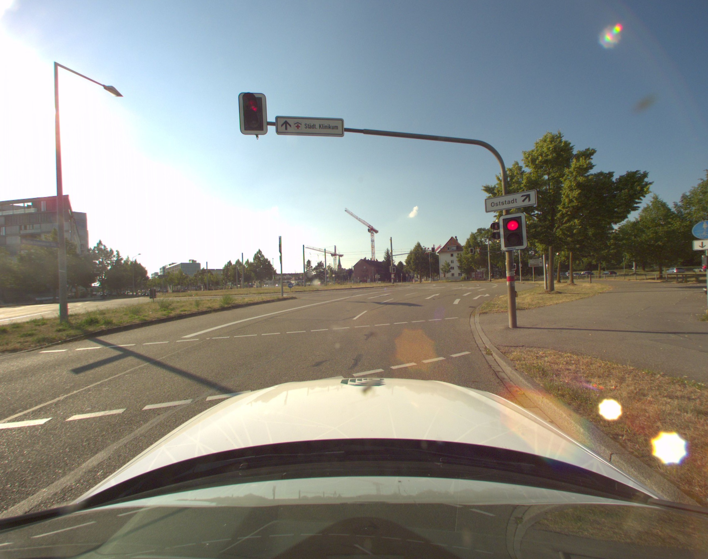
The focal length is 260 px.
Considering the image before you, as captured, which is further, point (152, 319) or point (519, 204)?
point (152, 319)

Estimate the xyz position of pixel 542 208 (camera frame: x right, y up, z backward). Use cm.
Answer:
(1187, 446, -1714)

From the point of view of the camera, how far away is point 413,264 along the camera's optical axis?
253 feet

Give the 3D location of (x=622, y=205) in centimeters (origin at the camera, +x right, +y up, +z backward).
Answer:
(1261, 340, -1265)

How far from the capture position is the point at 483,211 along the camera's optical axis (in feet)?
25.2

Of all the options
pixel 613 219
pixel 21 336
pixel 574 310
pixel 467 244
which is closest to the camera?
pixel 21 336

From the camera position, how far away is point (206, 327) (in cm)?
892

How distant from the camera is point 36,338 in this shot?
7.17m

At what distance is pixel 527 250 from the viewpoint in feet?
221

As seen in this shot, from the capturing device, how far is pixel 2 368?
5.00 meters

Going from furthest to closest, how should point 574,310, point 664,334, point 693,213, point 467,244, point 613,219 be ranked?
1. point 467,244
2. point 693,213
3. point 613,219
4. point 574,310
5. point 664,334

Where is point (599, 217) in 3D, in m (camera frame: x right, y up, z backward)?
(12.35, 3.07, -13.57)

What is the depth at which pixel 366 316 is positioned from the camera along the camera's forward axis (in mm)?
10721

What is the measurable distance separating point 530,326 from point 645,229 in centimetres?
3306

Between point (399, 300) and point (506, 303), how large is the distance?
254 inches

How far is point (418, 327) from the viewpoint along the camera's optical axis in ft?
27.1

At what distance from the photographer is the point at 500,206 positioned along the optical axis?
24.6 ft

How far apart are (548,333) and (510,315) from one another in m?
3.11

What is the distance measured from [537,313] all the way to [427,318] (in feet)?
13.0

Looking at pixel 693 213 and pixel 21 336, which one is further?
pixel 693 213

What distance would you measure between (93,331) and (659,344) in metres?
14.1

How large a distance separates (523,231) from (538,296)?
3.90 metres
